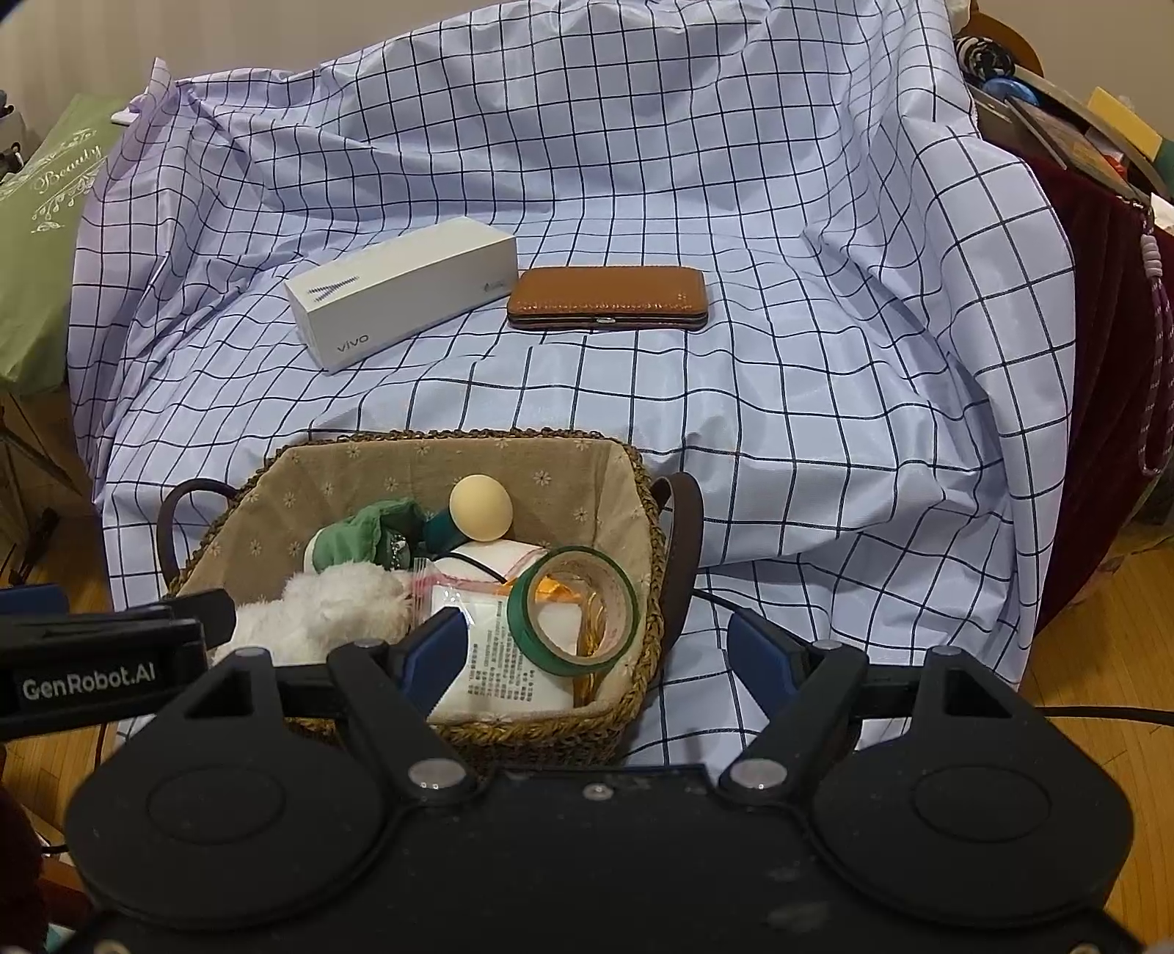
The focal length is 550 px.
If someone pokes the left side of the tape roll at column 588, row 564 from the camera's perspective, does it slide closer or farther with respect to the black grid at column 866, row 412? Return JSON.
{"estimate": "closer"}
Would the black grid at column 866, row 412 need a longer hook than the tape roll at column 588, row 564 to pull it in to the camera? Return JSON.
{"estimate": "yes"}
When the tape roll at column 588, row 564 is pulled away from the white plush toy at column 332, row 607, which side of the tape roll at column 588, row 564 goes first, right or left? Return JSON.
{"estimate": "right"}
Viewing this image upside down (turned, not mirrored), which side of the white plush toy at column 332, row 607 is the black grid at column 866, row 412 on, right or left? Return JSON.
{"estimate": "left"}
If you ran a tape measure from the lens to each object, which of the black grid at column 866, row 412 or the tape roll at column 588, row 564 would give the smaller reading? Return JSON.
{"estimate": "the tape roll"}
